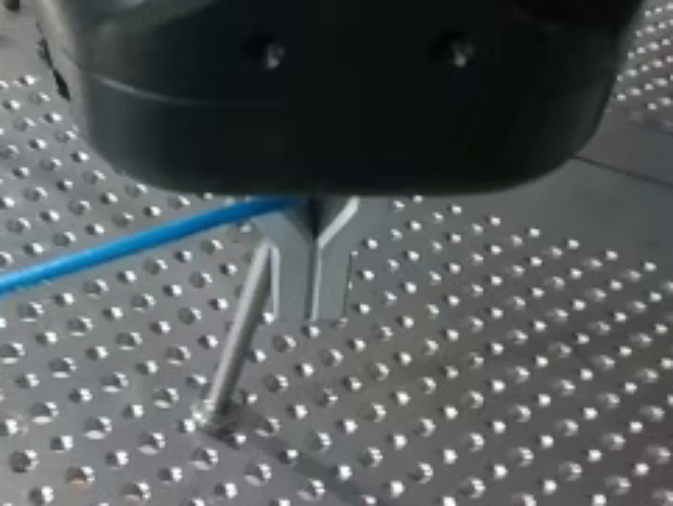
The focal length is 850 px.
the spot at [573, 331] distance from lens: 0.398 m
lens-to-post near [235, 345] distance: 0.280 m
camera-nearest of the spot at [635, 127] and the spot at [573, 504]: the spot at [573, 504]
